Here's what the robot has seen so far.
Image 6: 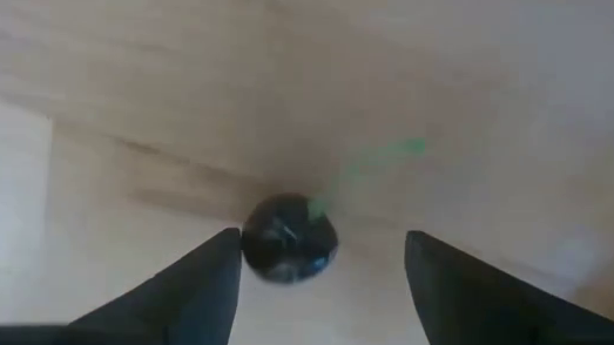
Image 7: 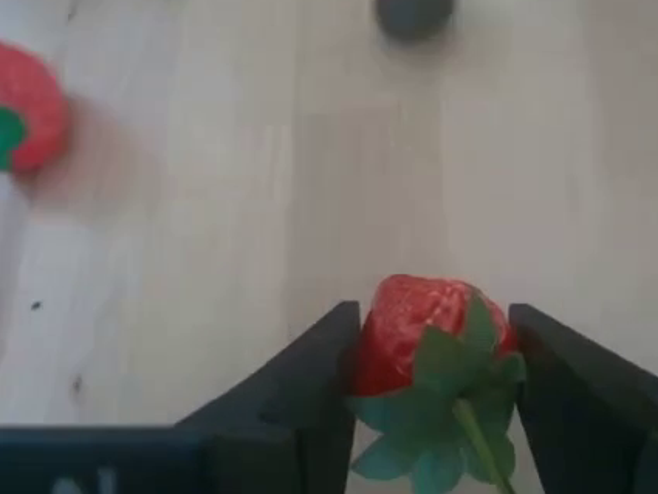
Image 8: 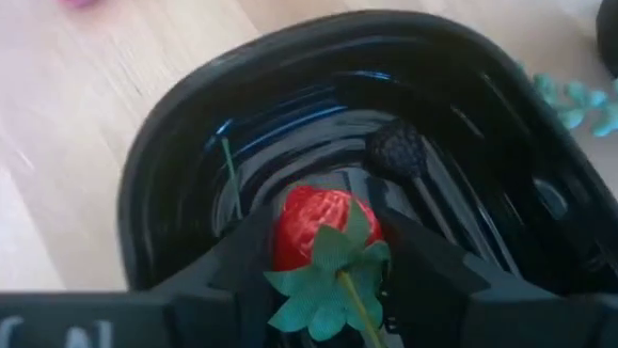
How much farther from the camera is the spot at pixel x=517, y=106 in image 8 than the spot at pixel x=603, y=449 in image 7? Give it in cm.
6.5
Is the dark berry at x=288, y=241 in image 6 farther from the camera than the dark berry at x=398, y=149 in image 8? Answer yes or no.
no
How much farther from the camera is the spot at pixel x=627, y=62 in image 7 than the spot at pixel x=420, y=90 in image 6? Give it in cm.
4.0
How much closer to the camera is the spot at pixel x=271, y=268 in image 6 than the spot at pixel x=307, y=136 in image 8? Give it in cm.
6.1
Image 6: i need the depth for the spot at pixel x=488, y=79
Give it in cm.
9.9
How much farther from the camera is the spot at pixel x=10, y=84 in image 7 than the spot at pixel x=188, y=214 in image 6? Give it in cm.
5.2
